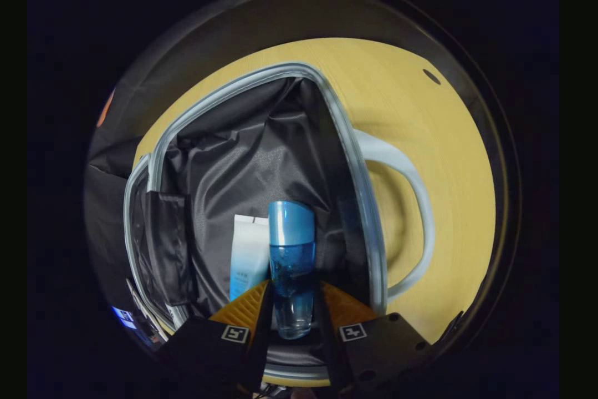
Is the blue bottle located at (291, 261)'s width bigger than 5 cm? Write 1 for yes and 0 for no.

0

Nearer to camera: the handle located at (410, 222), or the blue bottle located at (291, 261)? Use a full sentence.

Between the blue bottle located at (291, 261) and the handle located at (410, 222), the nearer to the camera turns out to be the blue bottle.

